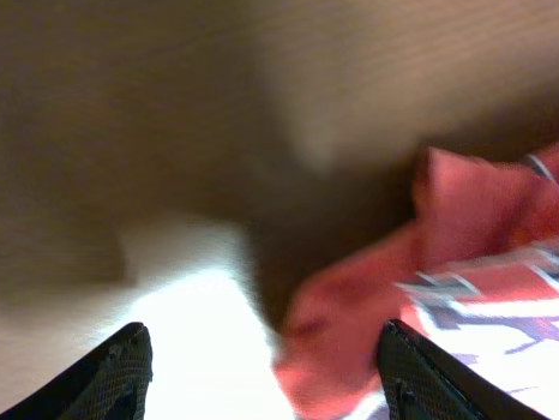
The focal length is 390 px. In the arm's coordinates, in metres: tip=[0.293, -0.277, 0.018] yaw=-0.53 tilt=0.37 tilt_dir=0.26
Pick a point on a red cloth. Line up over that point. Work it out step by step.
Red cloth: pixel (493, 208)
Spot straight below the gripper: (239, 296)
Offset right in the picture ≈ 0.075 m
Offset up in the picture ≈ 0.028 m
Picture right, in the arm's axes = (cos(yaw), sin(yaw)) = (cos(-0.53), sin(-0.53)) = (0.863, -0.506)
Picture up, in the arm's axes = (-sin(yaw), cos(yaw)) = (0.506, 0.863)
Move = offset right * picture right + offset up * picture up = 0.075 * (0.863, -0.506) + 0.028 * (0.506, 0.863) = (0.079, -0.014) m
Goal = tip + move = (0.293, -0.277) + (0.079, -0.014) = (0.372, -0.291) m
Length of the move = sqrt(0.079^2 + (-0.014)^2) = 0.080 m
Already lined up (within 0.02 m)? 0.080 >= 0.02, so no
